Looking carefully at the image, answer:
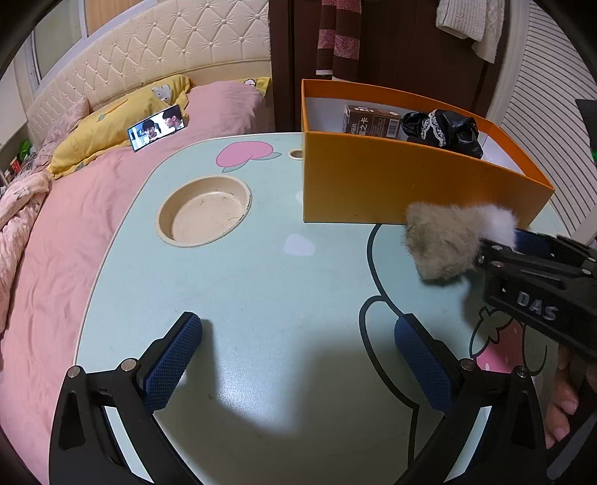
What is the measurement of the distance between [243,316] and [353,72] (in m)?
0.688

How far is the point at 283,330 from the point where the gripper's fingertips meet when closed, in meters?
0.019

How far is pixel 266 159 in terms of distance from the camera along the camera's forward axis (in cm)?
20.7

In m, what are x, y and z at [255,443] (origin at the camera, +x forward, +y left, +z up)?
(0.077, 0.019, -0.090)

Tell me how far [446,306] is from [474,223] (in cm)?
5.4

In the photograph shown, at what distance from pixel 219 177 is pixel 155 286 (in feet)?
0.365

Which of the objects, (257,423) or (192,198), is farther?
(192,198)

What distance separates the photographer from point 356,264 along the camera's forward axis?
13.7 cm

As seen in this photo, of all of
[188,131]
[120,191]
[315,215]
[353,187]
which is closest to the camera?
[353,187]

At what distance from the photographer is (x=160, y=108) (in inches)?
17.38

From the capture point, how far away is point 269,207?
167mm

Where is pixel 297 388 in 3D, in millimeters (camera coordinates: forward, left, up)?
(95, 0, -66)

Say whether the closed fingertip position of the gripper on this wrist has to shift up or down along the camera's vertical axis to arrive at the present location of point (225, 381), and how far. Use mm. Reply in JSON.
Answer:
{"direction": "down", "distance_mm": 30}

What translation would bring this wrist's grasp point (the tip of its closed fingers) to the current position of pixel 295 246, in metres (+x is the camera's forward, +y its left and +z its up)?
(0.015, 0.000, 0.037)

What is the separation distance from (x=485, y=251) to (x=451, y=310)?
43 mm

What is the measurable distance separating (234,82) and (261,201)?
662mm

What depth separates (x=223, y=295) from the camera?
12.5cm

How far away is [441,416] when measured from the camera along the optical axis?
3.10 inches

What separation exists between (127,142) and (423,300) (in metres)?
0.732

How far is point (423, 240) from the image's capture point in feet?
0.372

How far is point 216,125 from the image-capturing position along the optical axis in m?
0.458

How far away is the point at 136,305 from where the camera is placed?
11.7 cm

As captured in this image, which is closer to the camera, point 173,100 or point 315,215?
point 315,215

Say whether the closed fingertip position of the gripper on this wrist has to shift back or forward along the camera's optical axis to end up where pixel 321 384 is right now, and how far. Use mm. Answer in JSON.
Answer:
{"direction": "back", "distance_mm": 34}

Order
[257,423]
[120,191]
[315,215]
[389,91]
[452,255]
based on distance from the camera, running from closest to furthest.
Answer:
[257,423] → [452,255] → [315,215] → [389,91] → [120,191]

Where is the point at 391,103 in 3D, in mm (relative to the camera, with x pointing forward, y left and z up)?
(184, -98, 151)
